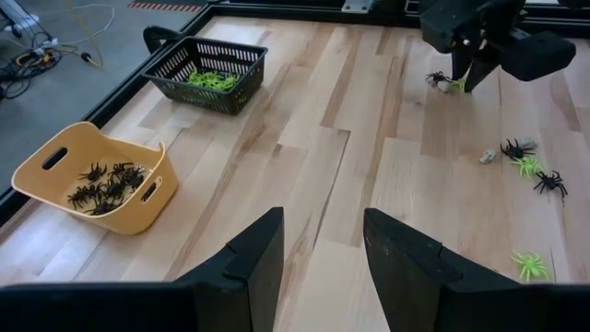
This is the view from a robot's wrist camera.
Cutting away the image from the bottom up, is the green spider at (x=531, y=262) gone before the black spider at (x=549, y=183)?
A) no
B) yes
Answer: B
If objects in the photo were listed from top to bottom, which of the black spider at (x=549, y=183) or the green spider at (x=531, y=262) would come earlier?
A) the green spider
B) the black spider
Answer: B
